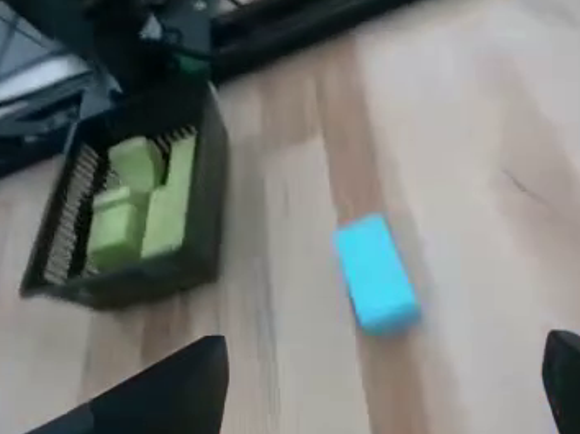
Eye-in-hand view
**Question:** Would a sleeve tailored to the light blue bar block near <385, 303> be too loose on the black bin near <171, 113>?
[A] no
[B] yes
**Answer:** A

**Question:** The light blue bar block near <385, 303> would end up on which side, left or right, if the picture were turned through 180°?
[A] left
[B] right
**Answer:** A

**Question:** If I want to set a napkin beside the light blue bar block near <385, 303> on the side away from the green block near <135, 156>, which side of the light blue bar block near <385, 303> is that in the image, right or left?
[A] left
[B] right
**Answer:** B

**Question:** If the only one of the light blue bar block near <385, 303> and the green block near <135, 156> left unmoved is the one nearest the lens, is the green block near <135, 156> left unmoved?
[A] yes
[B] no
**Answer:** B

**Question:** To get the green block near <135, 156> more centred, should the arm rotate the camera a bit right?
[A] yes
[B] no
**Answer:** B

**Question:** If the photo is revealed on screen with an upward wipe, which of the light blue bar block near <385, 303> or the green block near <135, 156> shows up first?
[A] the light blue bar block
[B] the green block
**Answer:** A

